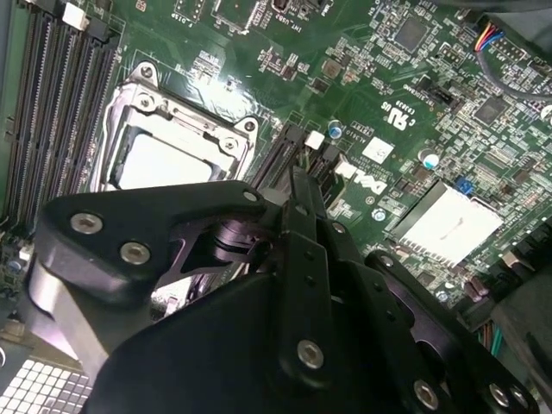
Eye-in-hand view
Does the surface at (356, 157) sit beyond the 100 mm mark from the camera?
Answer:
Yes.
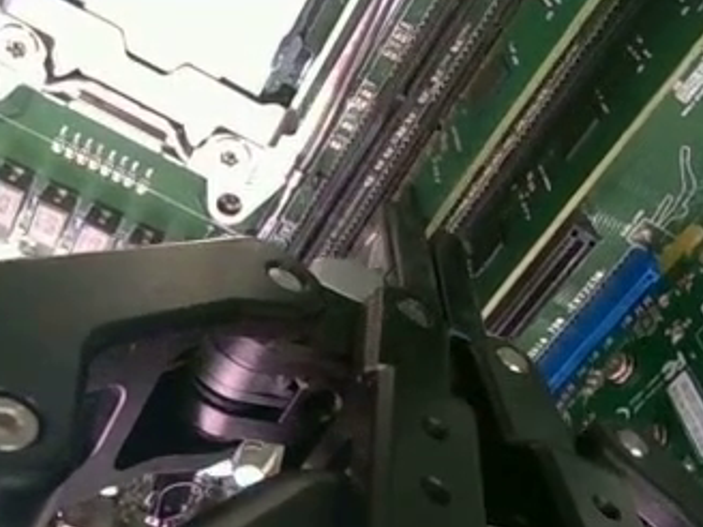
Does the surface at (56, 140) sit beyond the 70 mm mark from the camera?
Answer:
Yes.
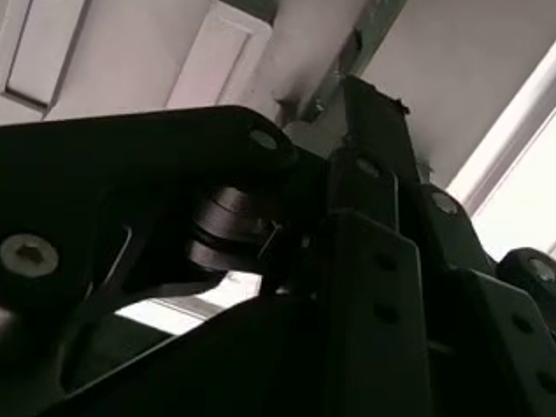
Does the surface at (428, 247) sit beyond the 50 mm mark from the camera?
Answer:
Yes.
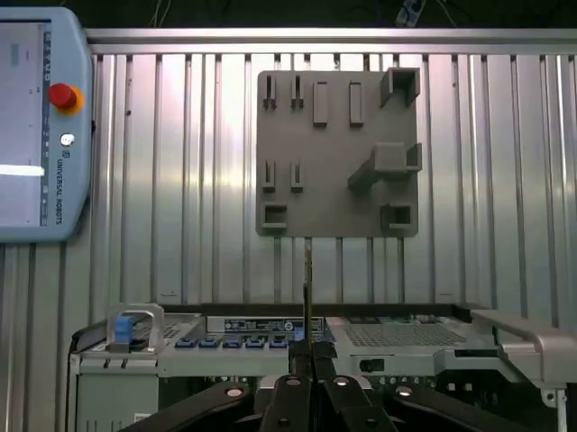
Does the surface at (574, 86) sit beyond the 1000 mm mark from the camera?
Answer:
No.
